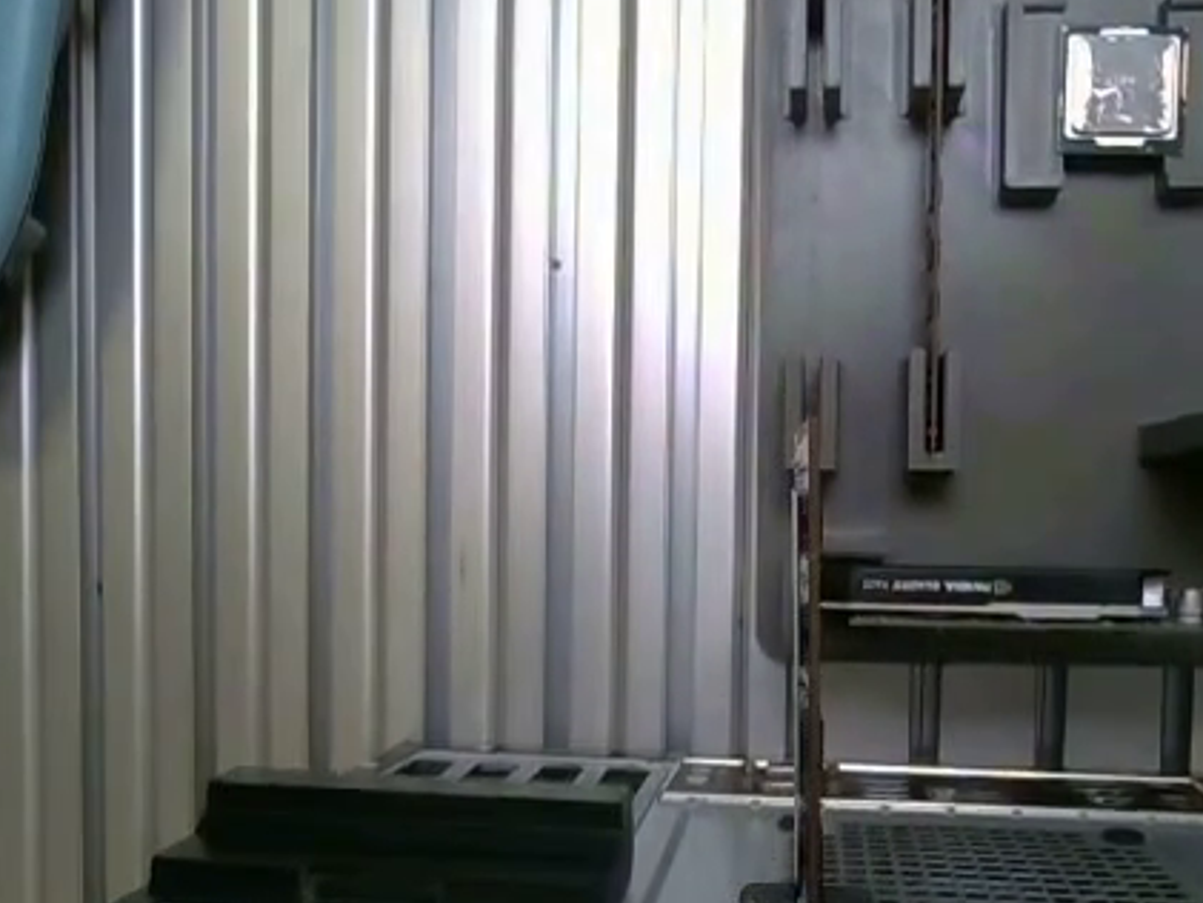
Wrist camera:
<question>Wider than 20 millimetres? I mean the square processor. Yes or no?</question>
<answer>yes</answer>
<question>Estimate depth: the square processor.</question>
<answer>The depth is 324 millimetres.</answer>
